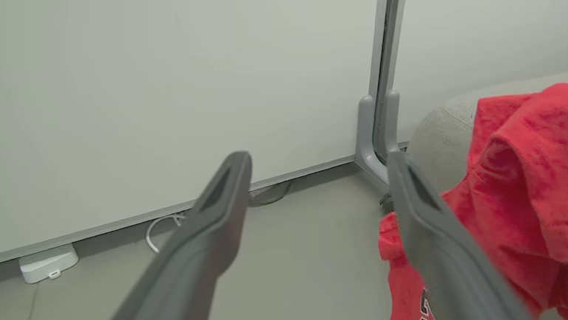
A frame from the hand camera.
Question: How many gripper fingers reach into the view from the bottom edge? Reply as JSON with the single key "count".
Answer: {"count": 2}

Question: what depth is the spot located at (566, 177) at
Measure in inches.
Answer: about 5.8 inches

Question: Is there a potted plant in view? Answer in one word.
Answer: No

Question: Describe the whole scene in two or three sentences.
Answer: Two dark grey gripper fingers extend over a plain grey floor in front of large, pale panels. A bright red piece of fabric is bunched up on the right, next to a rounded light grey object. A small white device sits on the floor at the lower left, and some cable is visible along the bottom of the panel.

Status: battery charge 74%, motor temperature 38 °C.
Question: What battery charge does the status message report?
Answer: The battery charge is reported as 74%.

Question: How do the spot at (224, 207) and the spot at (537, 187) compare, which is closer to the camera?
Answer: the spot at (224, 207)

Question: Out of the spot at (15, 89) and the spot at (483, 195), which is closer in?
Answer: the spot at (483, 195)

